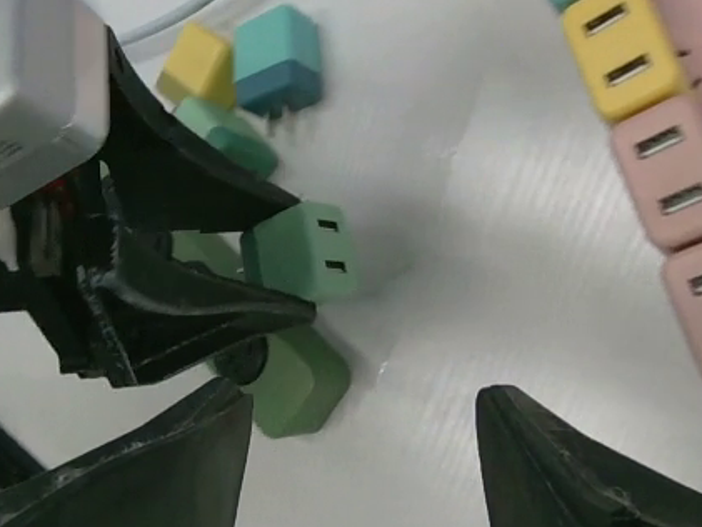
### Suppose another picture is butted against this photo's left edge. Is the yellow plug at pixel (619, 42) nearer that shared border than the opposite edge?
No

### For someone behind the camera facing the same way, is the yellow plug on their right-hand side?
Yes

